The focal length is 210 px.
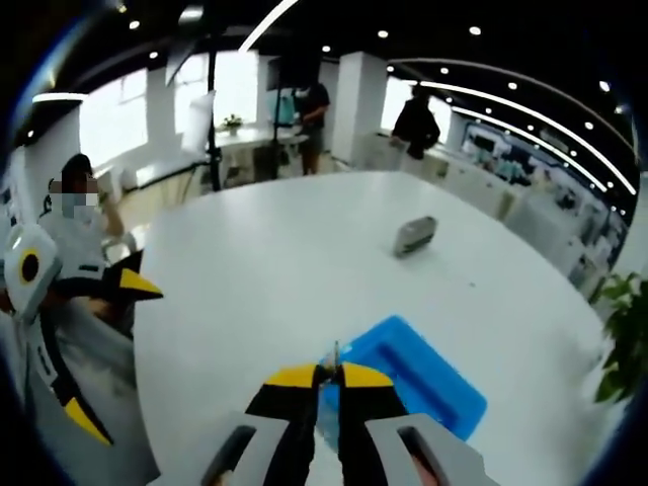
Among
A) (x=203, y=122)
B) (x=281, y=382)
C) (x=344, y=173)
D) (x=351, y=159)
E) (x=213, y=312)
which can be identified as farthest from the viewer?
(x=351, y=159)

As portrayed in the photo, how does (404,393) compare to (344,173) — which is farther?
(344,173)

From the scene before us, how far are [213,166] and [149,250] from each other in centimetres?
49.2

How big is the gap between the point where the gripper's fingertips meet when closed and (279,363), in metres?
0.145

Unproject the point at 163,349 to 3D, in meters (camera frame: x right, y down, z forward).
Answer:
(-0.228, 0.128, 0.215)

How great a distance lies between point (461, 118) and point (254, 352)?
629.0cm

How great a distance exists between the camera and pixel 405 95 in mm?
3636

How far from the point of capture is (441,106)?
3785mm

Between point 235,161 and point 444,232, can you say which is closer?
point 444,232

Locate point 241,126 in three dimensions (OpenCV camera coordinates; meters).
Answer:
(-1.179, -1.821, 2.387)

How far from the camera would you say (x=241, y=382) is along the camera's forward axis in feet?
0.687

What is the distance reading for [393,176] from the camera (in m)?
0.938

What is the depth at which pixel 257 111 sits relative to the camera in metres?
3.289

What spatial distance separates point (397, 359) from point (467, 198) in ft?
8.292

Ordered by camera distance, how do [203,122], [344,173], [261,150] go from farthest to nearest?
[261,150] > [344,173] > [203,122]

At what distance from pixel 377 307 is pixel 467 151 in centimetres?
538.5

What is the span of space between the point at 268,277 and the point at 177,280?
0.174 meters

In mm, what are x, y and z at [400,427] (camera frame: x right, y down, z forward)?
(22, 51, 47)

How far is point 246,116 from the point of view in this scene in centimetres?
324.6

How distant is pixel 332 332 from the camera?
0.282 meters

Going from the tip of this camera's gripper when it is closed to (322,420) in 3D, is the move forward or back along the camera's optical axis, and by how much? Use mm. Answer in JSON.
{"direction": "forward", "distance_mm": 60}

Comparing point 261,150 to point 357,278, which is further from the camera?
point 261,150

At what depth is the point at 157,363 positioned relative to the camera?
19.5 cm

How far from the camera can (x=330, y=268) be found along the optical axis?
0.386 m

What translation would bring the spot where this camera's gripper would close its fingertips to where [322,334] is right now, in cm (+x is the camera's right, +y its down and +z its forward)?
(-1.0, 4.2, 15.3)

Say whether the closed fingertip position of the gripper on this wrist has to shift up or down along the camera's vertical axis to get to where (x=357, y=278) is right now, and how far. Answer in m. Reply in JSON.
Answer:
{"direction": "up", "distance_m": 0.025}

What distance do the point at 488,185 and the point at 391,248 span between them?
2251 mm
